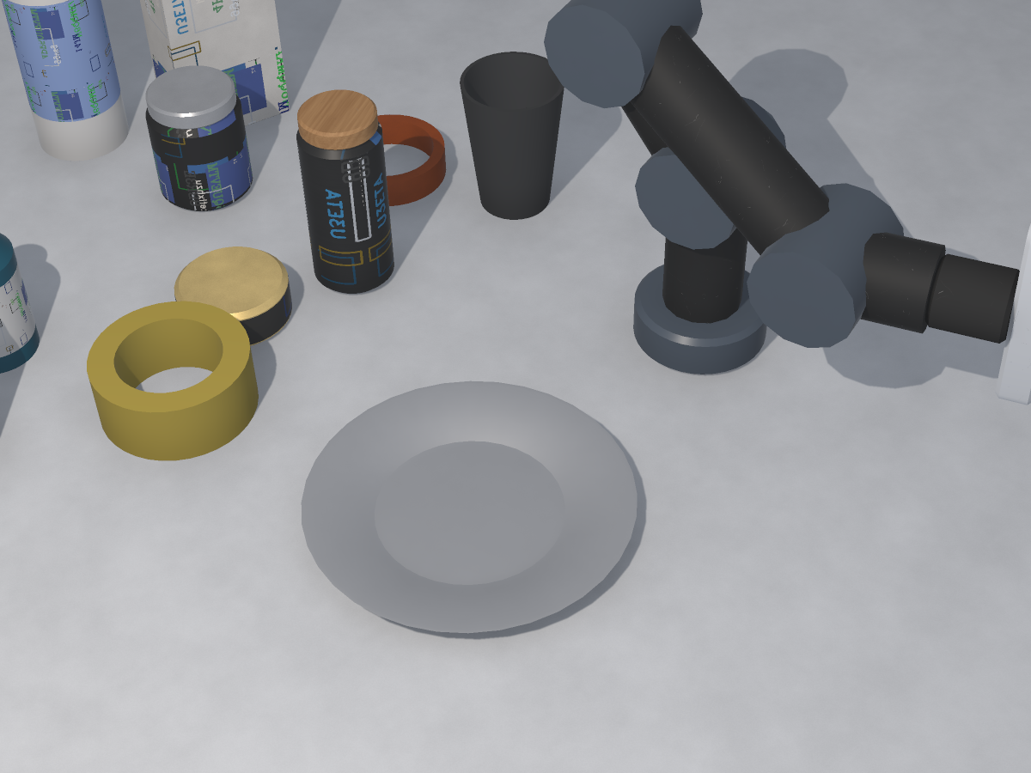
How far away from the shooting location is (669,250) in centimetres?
118.9

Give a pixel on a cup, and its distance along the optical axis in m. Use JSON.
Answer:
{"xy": [513, 134], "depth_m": 1.287}

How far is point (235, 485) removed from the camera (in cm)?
115.6

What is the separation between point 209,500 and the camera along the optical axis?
1147 mm

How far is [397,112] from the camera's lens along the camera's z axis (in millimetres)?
1466

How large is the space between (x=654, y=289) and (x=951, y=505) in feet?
0.874

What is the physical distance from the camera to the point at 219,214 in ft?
4.495

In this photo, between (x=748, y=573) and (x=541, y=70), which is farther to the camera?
(x=541, y=70)

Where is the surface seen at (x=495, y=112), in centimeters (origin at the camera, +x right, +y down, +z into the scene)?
(-1.5, -20.7, 127.2)

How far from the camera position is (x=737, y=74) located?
149.9 cm

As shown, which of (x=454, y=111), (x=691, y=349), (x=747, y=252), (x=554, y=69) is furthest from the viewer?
(x=454, y=111)

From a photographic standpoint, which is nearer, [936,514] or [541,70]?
[936,514]

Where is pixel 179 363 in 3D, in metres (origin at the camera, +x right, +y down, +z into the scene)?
(-0.247, -0.017, 1.239)

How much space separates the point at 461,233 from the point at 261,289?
0.599 feet

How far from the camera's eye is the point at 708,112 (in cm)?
108.1

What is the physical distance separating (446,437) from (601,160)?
0.347m

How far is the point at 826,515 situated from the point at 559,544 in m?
0.180

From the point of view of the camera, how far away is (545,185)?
1.345m
